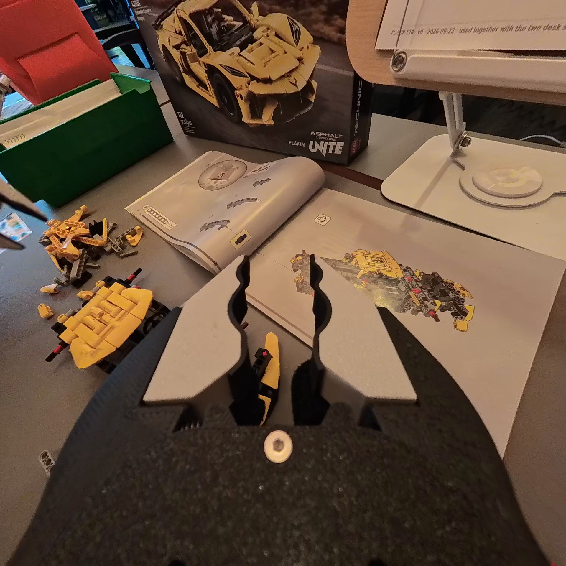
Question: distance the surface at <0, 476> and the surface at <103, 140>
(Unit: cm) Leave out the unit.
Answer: 48.4

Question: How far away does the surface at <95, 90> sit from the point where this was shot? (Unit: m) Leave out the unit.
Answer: 0.524

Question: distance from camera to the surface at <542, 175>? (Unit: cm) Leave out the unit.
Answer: 26.3

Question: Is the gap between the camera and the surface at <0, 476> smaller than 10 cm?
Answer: No.

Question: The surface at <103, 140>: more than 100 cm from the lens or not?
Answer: No.

